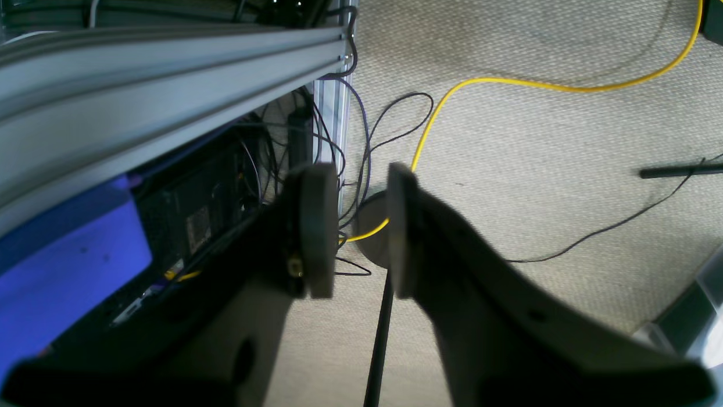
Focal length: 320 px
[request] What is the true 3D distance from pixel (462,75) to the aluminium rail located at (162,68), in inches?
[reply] Pixel (462,75) and the aluminium rail located at (162,68) are 20.3 in apart.
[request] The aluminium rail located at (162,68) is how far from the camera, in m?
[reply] In this image, the depth of the aluminium rail located at (162,68) is roughly 0.174 m.
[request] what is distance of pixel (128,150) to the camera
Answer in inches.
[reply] Pixel (128,150) has a depth from the camera of 6.4 in.
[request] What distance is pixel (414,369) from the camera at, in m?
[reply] The distance from the camera to pixel (414,369) is 1.014 m.
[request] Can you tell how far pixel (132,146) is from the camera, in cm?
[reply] The range from the camera to pixel (132,146) is 16.4 cm.
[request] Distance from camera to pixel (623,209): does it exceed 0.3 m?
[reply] Yes
